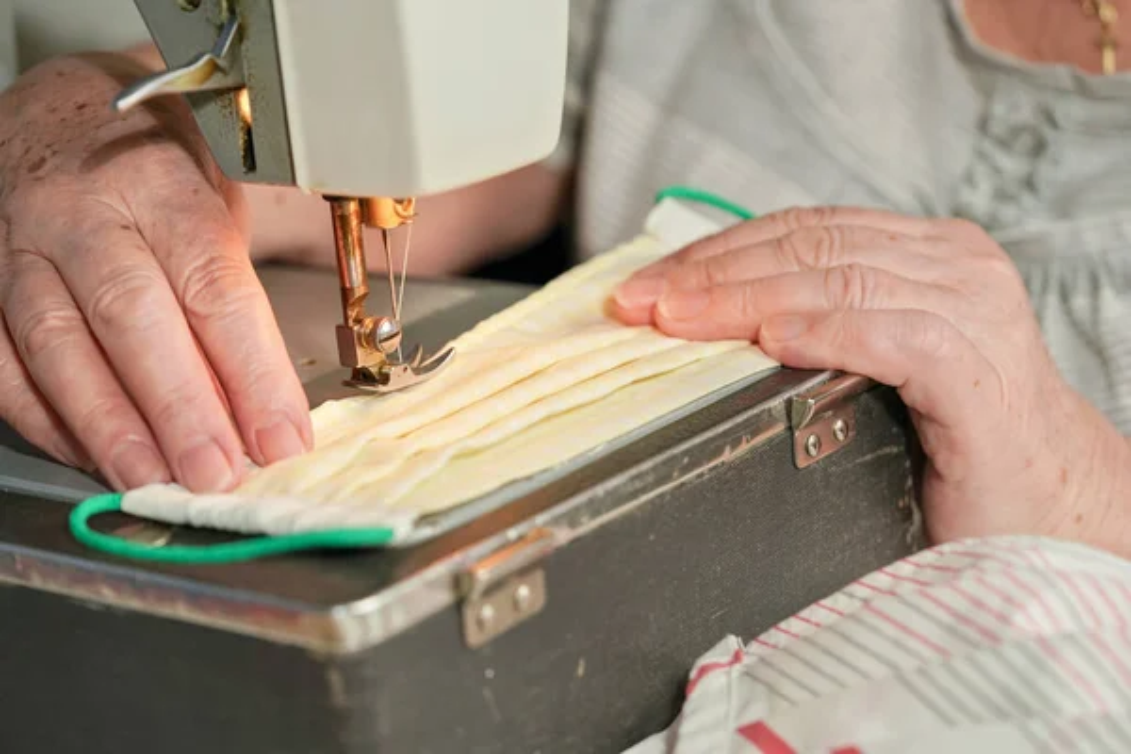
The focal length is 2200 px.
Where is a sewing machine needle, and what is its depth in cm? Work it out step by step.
Location: (391, 283)
Opposite edges: (385, 229), (400, 359)
Span in the image = √((400 - 385)² + (359 - 229)²) = 131 px
Actual span ≈ 3.0 cm
Depth = focal length · actual span / span in the image = 2200 · 3.0 / 131 = 50.4 cm
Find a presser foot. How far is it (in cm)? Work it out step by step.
Location: (400, 372)
Opposite edges: (345, 385), (455, 355)
Span in the image = √((455 - 345)² + (385 - 355)²) = 114 px
Actual span ≈ 2.6 cm
Depth = focal length · actual span / span in the image = 2200 · 2.6 / 114 = 50.2 cm
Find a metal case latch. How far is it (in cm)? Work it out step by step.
Location: (506, 587)
Opposite edges: (464, 639), (549, 530)
Span in the image = √((549 - 464)² + (639 - 530)²) = 138 px
Actual span ≈ 2.7 cm
Depth = focal length · actual span / span in the image = 2200 · 2.7 / 138 = 43.0 cm
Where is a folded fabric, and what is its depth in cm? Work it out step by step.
Location: (485, 411)
Opposite edges: (134, 513), (745, 344)
Span in the image = √((745 - 134)² + (513 - 344)²) = 634 px
Actual span ≈ 14.0 cm
Depth = focal length · actual span / span in the image = 2200 · 14.0 / 634 = 48.6 cm
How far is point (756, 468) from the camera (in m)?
0.503
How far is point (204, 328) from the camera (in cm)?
47.9
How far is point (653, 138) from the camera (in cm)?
74.4
